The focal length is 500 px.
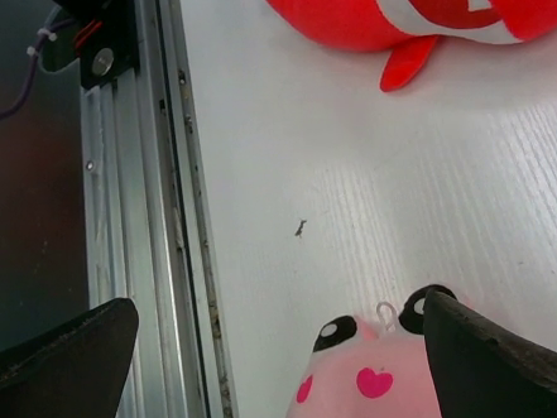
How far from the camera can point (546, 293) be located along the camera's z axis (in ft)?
0.803

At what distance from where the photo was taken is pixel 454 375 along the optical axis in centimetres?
11.7

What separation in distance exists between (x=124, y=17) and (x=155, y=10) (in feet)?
0.102

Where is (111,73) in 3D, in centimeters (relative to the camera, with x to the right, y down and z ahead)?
(-15.6, -12.6, 48.2)

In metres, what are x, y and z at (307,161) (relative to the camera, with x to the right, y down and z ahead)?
(0.020, -0.032, 0.345)

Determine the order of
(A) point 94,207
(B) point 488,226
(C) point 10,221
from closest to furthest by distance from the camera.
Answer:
(B) point 488,226 < (A) point 94,207 < (C) point 10,221

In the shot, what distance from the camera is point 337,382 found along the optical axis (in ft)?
0.699

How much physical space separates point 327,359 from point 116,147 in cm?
30.8

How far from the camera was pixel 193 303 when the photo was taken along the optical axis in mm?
367

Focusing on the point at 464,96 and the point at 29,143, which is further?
the point at 29,143

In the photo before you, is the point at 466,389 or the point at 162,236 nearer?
the point at 466,389

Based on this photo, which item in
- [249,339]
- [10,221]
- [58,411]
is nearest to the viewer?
[58,411]

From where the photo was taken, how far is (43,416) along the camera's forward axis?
9.4 centimetres

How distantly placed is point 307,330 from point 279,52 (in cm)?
21.1

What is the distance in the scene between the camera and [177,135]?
0.429m

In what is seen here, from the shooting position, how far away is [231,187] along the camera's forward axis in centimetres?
37.4

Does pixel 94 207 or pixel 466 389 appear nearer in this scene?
pixel 466 389

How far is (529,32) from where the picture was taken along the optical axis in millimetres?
260

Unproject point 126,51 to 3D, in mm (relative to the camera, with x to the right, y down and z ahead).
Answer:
(-141, -146, 478)

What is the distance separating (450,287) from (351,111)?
0.445 feet

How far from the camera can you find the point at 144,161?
0.433 metres

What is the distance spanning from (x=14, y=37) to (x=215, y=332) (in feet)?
1.582

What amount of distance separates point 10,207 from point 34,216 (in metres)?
0.047
